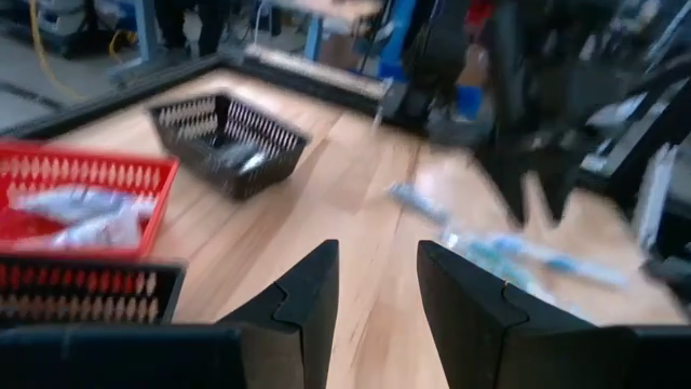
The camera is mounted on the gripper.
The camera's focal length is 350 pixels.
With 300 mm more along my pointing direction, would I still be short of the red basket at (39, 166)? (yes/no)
no
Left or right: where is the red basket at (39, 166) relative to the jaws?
left
